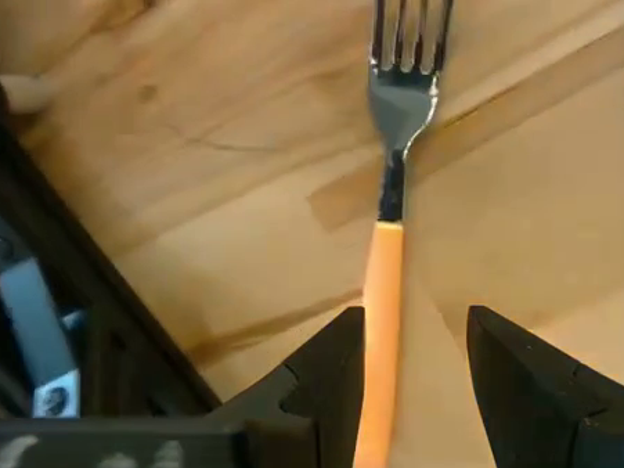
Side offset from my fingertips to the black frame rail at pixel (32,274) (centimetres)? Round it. 13 centimetres to the left
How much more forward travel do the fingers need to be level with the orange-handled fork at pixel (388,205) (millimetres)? ~60 millimetres
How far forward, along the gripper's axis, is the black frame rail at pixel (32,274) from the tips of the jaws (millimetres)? ~46 millimetres
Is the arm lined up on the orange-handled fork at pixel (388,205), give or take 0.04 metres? yep
